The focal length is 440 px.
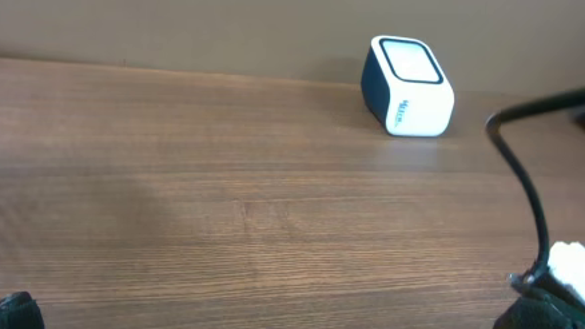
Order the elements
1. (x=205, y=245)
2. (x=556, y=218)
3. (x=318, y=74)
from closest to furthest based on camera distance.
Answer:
1. (x=205, y=245)
2. (x=556, y=218)
3. (x=318, y=74)

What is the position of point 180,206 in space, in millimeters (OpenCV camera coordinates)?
(-94, 35, 363)

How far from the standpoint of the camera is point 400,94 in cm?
50.9

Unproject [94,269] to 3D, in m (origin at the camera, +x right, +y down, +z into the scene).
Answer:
(-0.136, 0.072, 0.294)

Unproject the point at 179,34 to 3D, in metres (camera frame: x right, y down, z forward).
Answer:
(-0.149, -0.171, 0.566)

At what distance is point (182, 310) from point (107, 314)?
1.78 inches

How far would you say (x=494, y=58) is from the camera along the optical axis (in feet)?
2.231

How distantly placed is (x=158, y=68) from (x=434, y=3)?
39.6cm

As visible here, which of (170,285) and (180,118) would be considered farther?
(180,118)

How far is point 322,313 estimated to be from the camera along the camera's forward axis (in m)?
0.296

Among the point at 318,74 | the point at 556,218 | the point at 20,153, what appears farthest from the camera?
the point at 318,74

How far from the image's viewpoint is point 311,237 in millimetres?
358

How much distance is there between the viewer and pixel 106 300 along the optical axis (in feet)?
0.906

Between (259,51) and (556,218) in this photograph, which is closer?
(556,218)

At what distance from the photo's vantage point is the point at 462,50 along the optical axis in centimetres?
66.1

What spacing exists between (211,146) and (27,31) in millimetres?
298

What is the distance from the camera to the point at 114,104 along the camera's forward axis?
1.578 feet

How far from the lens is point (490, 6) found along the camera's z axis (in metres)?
0.629

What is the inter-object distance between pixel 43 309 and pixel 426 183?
358 mm

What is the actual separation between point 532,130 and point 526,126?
0.013 m

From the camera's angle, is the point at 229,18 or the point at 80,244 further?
the point at 229,18

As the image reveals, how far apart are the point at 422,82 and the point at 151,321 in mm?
405

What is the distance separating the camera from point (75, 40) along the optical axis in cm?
54.6
